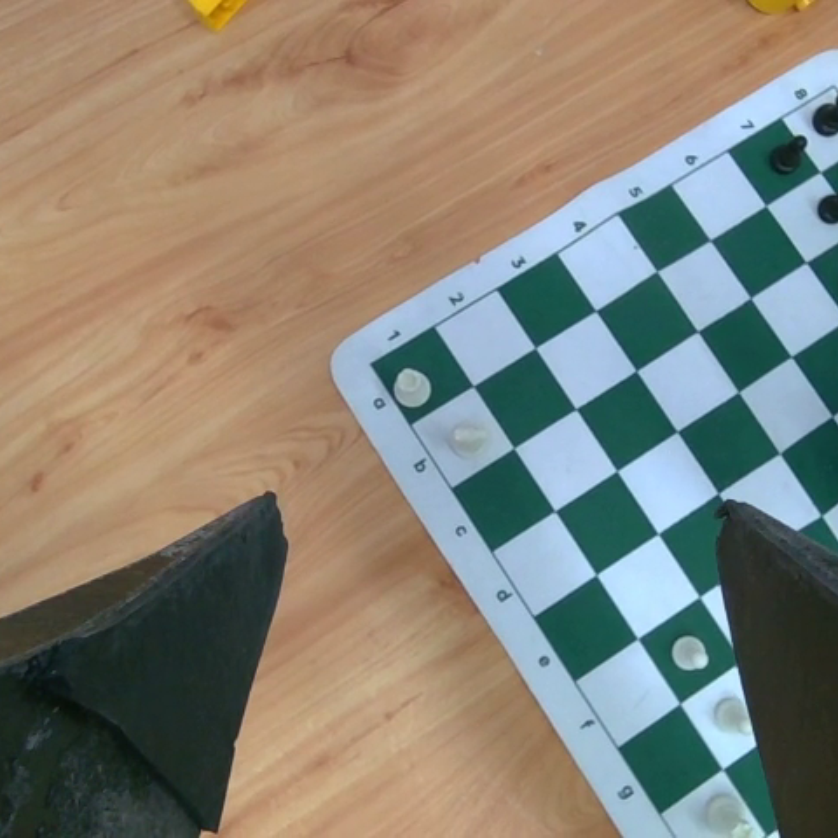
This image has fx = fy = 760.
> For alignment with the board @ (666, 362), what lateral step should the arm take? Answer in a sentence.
The lateral move that lines the hand up with the board @ (666, 362) is 3.2 inches right.
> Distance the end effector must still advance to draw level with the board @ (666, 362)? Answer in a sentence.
Ignoring sideways offset, the board @ (666, 362) is ahead of the fingertips along the gripper's pointing direction by 7.4 inches.
